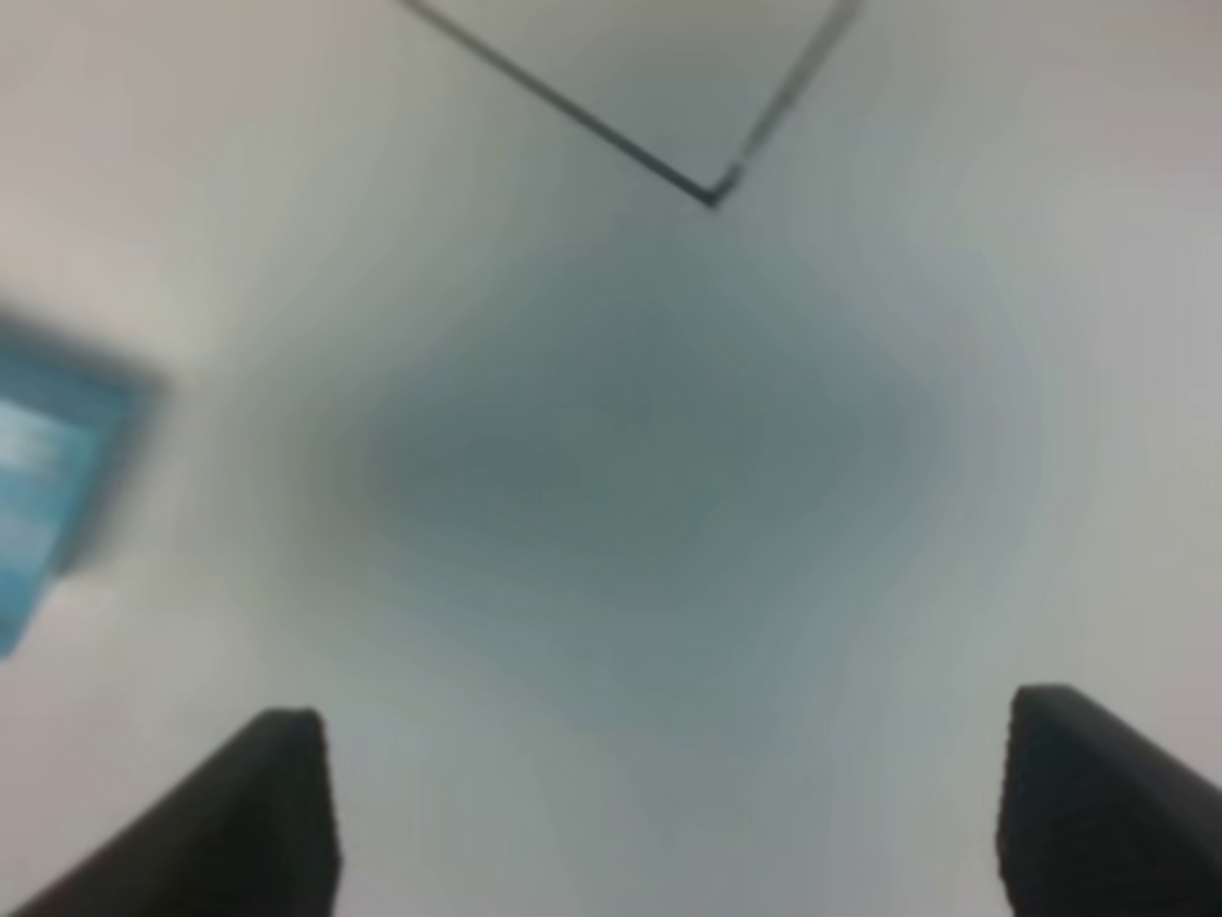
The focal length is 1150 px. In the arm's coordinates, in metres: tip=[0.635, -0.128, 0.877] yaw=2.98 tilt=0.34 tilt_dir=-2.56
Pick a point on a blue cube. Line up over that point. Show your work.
Blue cube: pixel (48, 480)
Where the gripper would land: (478, 517)
Offset right in the image ≈ -0.076 m
Offset up in the image ≈ 0.016 m
Image right, in the arm's axes = (cos(yaw), sin(yaw)) = (cos(2.98), sin(2.98)) = (-0.987, 0.161)
Image up, in the arm's axes = (-sin(yaw), cos(yaw)) = (-0.161, -0.987)
Move = offset right · image right + offset up · image up = -0.076 · (-0.987, 0.161) + 0.016 · (-0.161, -0.987) = (0.072, -0.028) m
Goal = tip + move = (0.635, -0.128) + (0.072, -0.028) = (0.707, -0.156) m
Length of the move = √(0.072² + (-0.028)²) = 0.077 m
Lined up to begin with (within 0.02 m)? 0.077 ≥ 0.02, so no
